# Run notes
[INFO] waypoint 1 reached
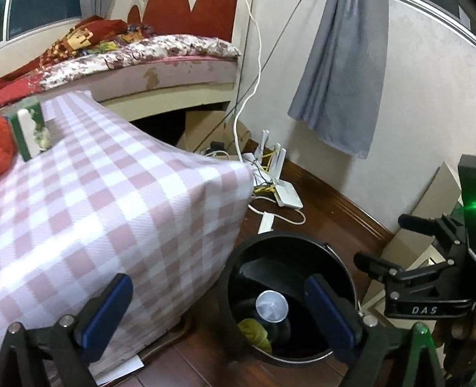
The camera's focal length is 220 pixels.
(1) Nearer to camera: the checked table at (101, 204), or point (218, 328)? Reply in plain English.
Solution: That would be the checked table at (101, 204).
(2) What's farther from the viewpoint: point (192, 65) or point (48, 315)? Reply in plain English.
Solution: Looks like point (192, 65).
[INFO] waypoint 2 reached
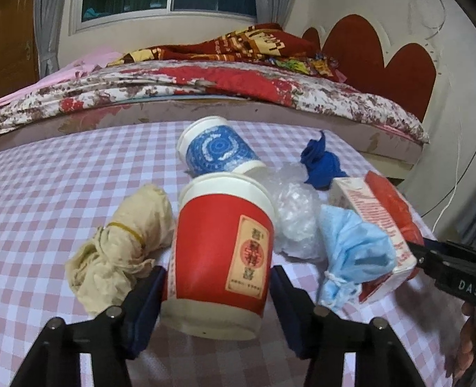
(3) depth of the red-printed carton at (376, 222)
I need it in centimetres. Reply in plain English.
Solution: The camera is 14.2 cm from the red-printed carton at (376, 222).
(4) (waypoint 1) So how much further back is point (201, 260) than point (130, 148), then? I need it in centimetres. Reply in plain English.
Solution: It's 4.3 cm deeper.
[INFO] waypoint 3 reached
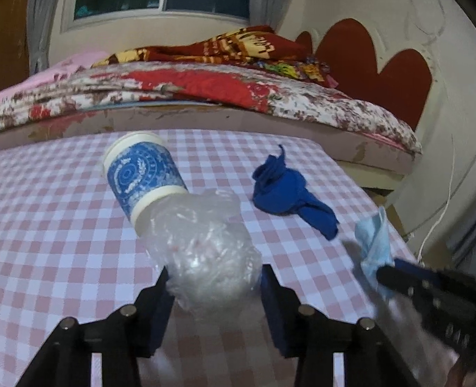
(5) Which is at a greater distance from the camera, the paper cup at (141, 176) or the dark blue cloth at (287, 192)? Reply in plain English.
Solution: It would be the dark blue cloth.
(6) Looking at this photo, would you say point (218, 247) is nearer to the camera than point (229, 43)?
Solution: yes
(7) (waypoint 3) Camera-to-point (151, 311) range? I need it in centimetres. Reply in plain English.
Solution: 6.7 cm.
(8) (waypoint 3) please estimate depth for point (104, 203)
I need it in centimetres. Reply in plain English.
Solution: It's roughly 19.0 cm from the lens.
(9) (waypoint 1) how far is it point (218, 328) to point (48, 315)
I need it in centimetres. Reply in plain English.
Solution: It's about 44.1 cm.
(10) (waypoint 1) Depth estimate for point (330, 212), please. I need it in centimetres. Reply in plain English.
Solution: I'd say 83.6 cm.
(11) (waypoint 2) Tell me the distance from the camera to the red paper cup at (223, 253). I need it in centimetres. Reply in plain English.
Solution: The camera is 9.3 cm from the red paper cup at (223, 253).
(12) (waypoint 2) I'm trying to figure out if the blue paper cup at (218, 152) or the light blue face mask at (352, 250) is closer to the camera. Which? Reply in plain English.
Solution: Should be the light blue face mask.
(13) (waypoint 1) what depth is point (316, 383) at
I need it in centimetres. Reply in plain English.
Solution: Roughly 33.7 cm.
